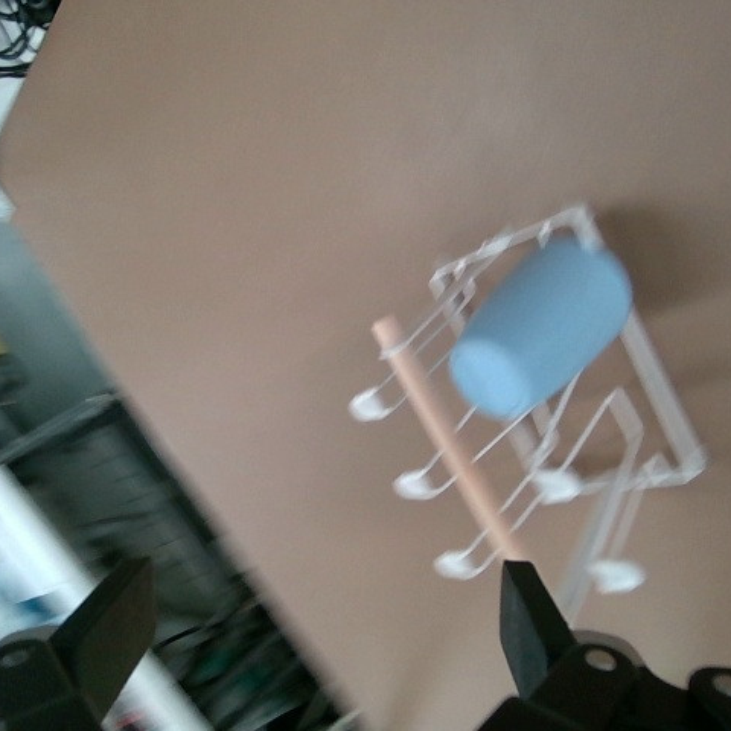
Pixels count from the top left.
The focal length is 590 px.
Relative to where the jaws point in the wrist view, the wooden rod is 1.5 cm up.
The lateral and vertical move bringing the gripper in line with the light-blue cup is 11.9 cm to the right and 8.1 cm up.
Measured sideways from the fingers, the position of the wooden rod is 5.4 cm to the right.
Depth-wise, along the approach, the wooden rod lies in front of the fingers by 18.4 cm.
